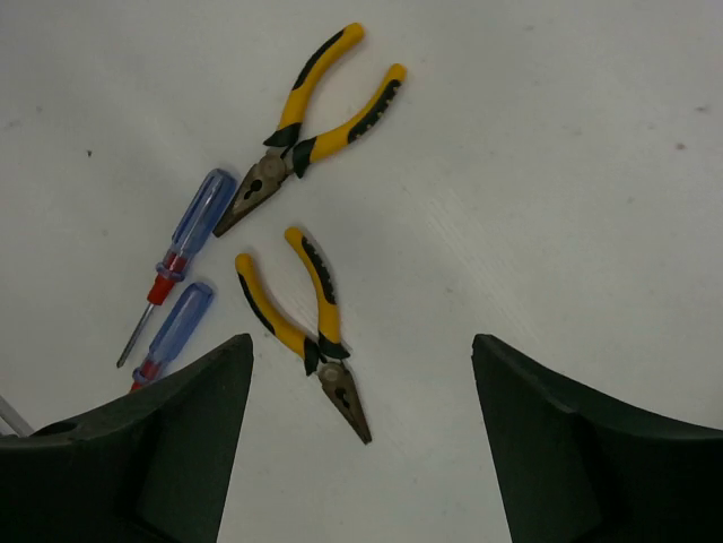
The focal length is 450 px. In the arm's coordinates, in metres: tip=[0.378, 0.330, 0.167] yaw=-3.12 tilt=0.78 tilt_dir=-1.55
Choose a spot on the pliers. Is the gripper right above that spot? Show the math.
Pliers: at (287, 157)
Spot straight below the gripper: (364, 294)
Gap right in the image ≈ -0.048 m
Gap up in the image ≈ 0.091 m
Image right, in the arm's axes = (cos(yaw), sin(yaw)) = (cos(-3.12), sin(-3.12)) = (-1.000, -0.022)
Image up, in the arm's axes = (-sin(yaw), cos(yaw)) = (0.022, -1.000)
Move = gap right × image right + gap up × image up = -0.048 × (-1.000, -0.022) + 0.091 × (0.022, -1.000) = (0.050, -0.090) m
New position = tip + move = (0.378, 0.330) + (0.050, -0.090) = (0.428, 0.240) m
Distance to move = √(0.050² + (-0.090)²) = 0.103 m
Lined up (within 0.02 m)? 0.103 ≥ 0.02, so no
